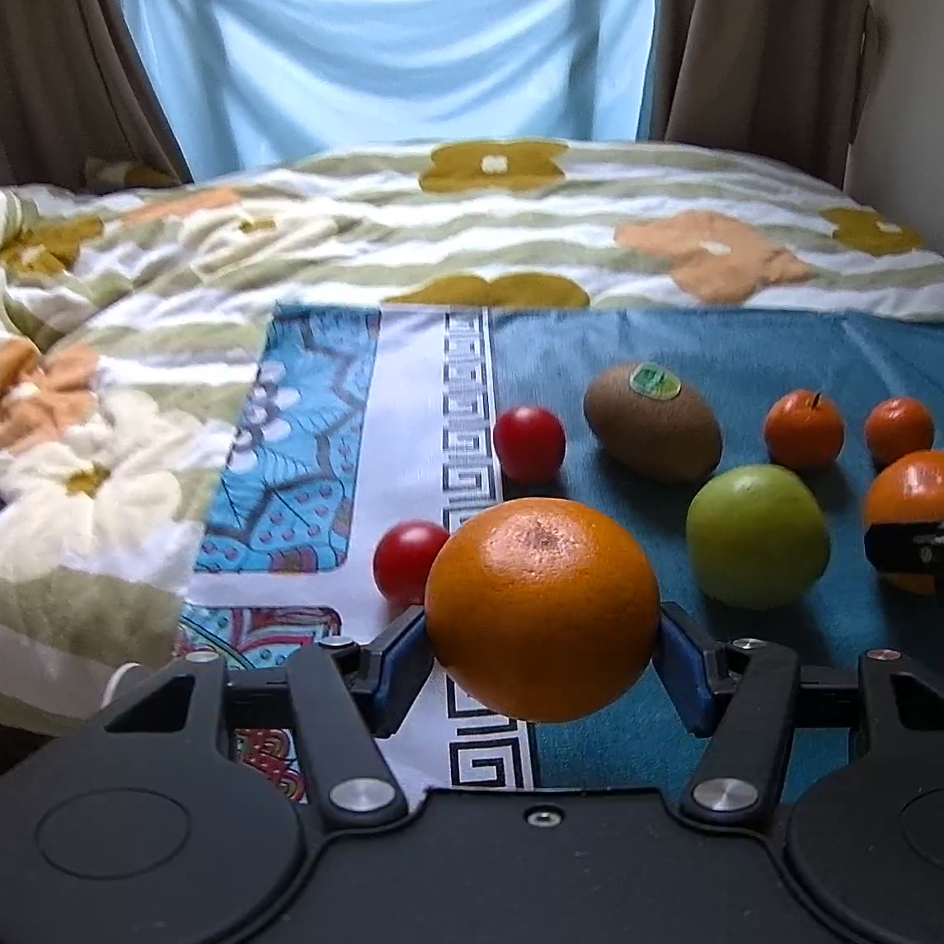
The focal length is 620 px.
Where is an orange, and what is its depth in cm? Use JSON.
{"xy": [543, 600], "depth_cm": 12.3}
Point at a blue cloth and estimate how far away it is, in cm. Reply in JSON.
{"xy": [287, 42], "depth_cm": 111.0}
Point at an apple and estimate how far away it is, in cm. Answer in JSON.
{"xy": [758, 537], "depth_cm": 19.5}
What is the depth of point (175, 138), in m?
1.177
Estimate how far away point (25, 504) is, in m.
0.466
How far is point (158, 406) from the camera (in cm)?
59.0
